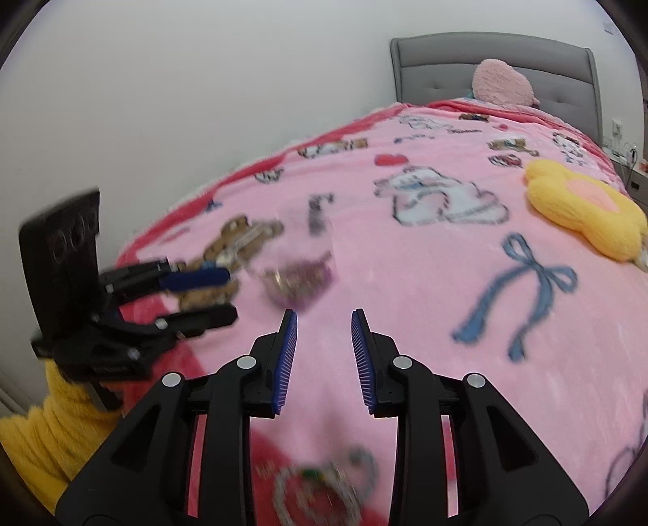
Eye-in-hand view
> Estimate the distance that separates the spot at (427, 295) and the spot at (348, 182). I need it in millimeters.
345 mm
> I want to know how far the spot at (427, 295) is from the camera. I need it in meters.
0.240 m
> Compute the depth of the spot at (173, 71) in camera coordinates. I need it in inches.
25.0 in
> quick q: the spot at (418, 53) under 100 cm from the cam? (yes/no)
No
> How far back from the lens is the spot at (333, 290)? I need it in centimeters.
27.5 cm
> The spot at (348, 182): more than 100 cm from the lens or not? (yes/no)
No
